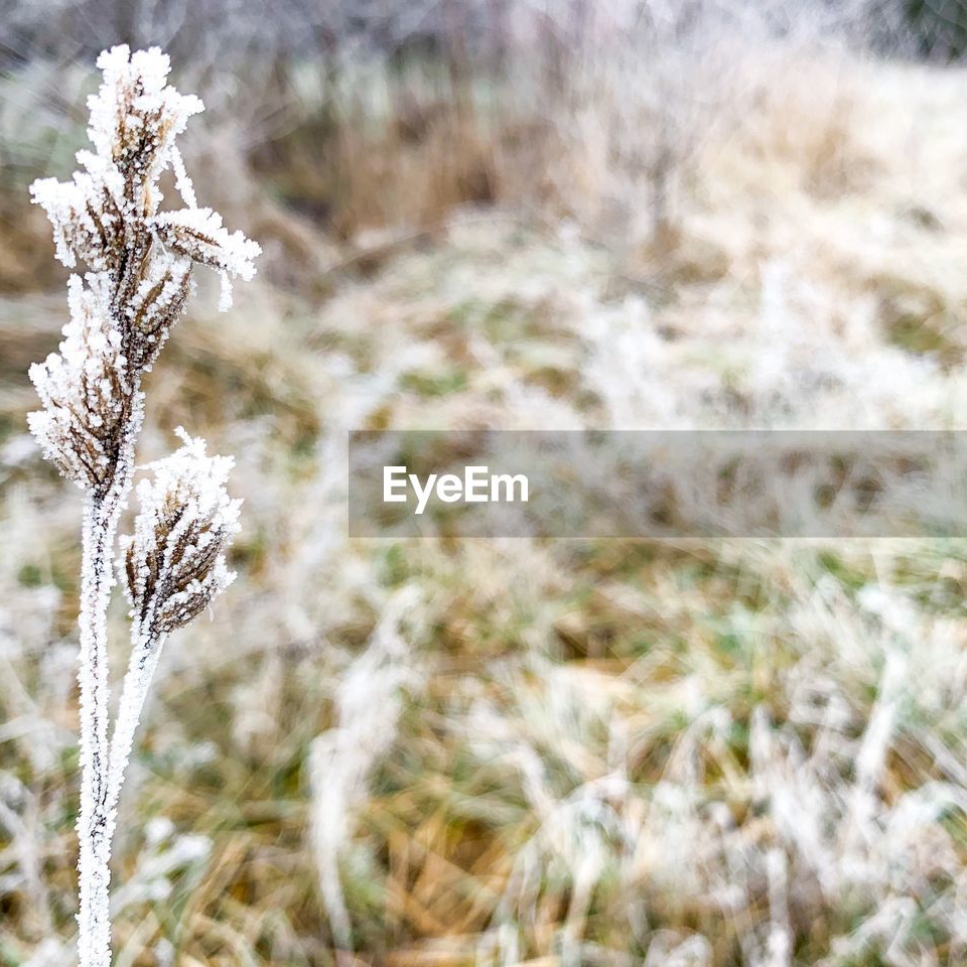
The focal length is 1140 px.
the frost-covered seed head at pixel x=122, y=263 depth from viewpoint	12.0 cm.
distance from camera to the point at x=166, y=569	12.6 cm.
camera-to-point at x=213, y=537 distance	12.7 cm.
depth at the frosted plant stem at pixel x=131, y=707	13.0 cm.
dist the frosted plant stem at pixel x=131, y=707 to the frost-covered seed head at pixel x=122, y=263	4.9 cm.
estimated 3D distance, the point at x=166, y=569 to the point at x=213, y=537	0.6 cm.
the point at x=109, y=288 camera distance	12.0 cm.
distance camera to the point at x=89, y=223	11.8 cm.
